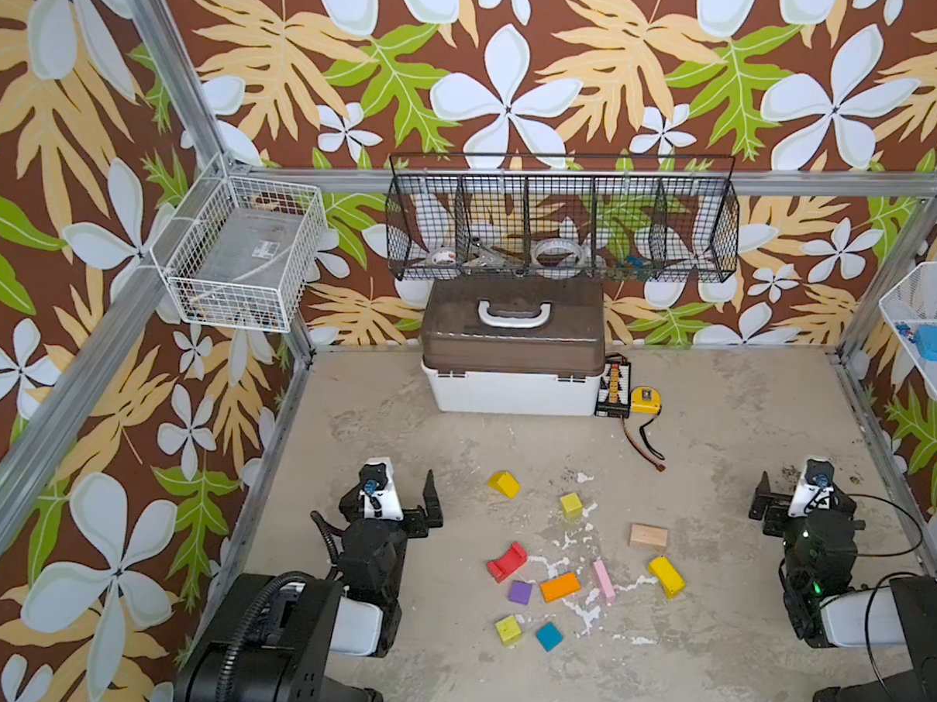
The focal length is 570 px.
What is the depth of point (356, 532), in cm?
70.3
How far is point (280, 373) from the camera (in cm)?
119.4
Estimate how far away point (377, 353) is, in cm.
127.3
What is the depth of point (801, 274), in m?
1.123
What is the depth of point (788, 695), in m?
0.805
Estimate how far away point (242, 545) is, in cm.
99.6
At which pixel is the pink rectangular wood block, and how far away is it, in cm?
(606, 590), 87.6 cm
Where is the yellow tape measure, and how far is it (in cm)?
(648, 400), 111.1 cm
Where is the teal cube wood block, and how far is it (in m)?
(549, 636), 0.855 m
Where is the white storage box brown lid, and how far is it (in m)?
(506, 345), 0.960 m
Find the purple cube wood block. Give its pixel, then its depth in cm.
(521, 592), 89.8 cm
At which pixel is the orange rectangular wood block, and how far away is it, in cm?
(563, 586), 89.8 cm
